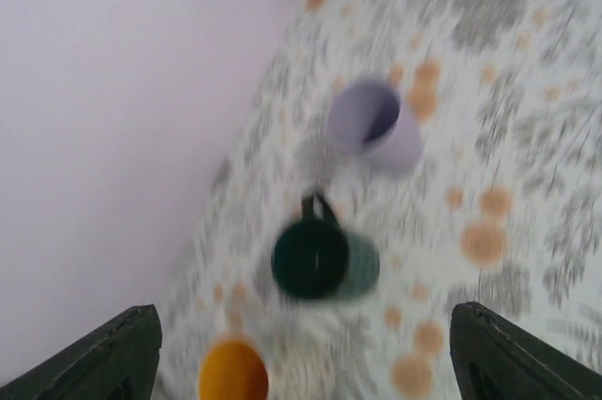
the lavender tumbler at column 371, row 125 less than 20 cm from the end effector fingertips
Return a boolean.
False
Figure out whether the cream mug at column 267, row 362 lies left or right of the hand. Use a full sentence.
With respect to the fingers, the cream mug at column 267, row 362 is located on the left.
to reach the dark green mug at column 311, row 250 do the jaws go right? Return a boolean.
True
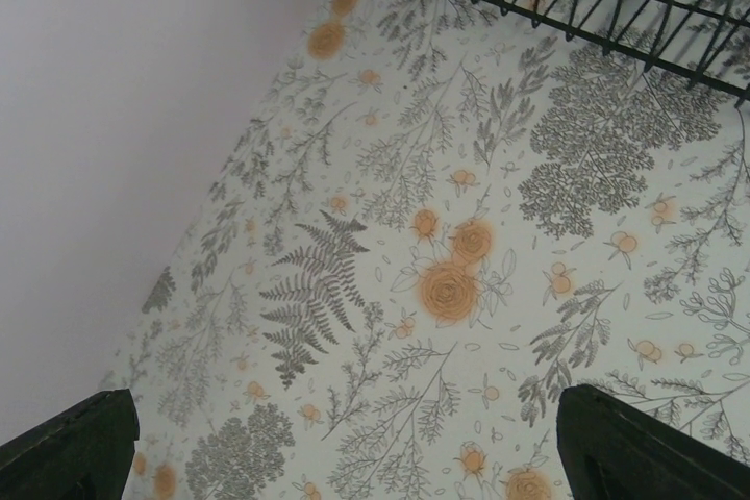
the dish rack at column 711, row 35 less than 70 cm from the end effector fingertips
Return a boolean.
True
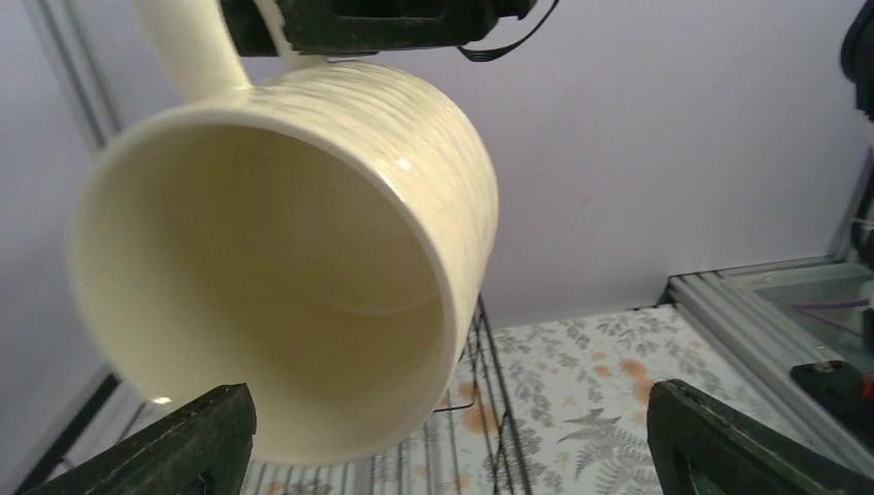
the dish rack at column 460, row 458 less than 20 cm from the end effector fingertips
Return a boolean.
False
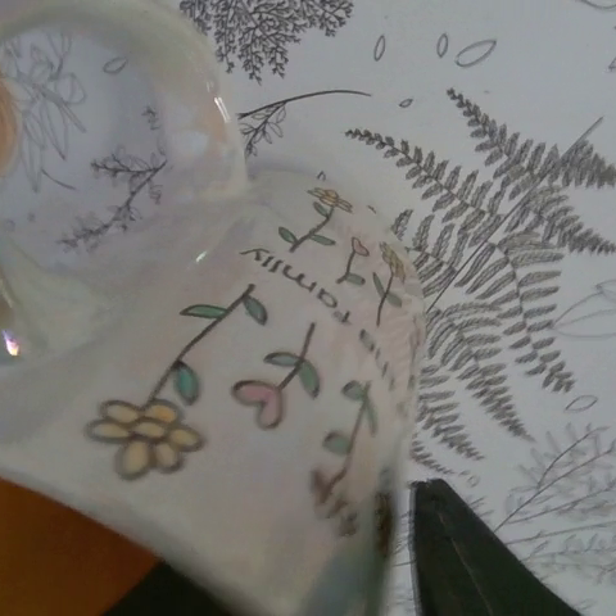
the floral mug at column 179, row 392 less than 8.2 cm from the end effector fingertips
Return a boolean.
True
